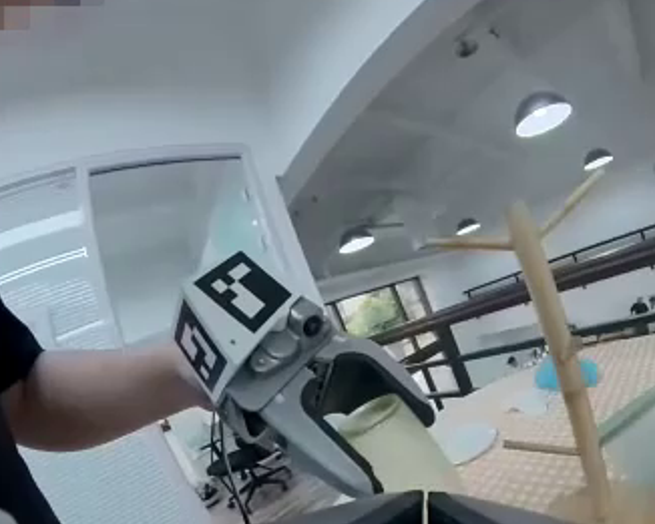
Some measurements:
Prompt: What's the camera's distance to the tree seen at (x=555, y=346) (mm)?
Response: ~175 mm

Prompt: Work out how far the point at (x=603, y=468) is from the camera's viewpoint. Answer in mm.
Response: ~142 mm

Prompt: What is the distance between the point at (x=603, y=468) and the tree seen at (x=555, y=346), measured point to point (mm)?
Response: ~130 mm

